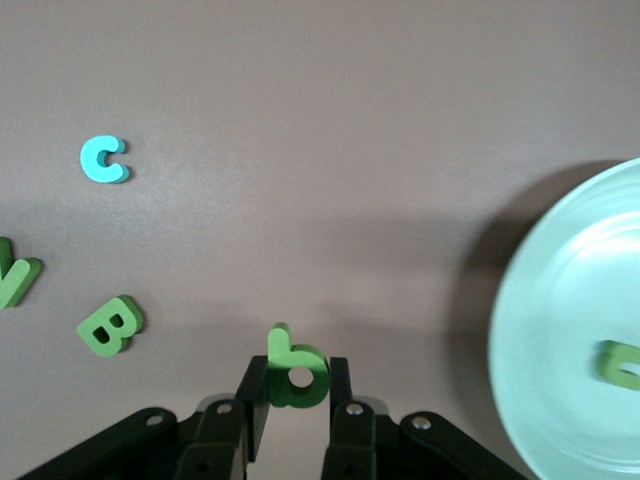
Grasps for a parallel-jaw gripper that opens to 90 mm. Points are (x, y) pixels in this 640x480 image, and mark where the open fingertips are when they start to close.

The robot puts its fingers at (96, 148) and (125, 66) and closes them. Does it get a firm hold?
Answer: No

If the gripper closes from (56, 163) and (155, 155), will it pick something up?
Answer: Yes

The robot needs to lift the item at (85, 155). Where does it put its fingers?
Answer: [[97, 200], [116, 117]]

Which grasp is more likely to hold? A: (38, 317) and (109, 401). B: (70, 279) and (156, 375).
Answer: B

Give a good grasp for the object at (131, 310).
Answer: [[87, 294], [145, 356]]

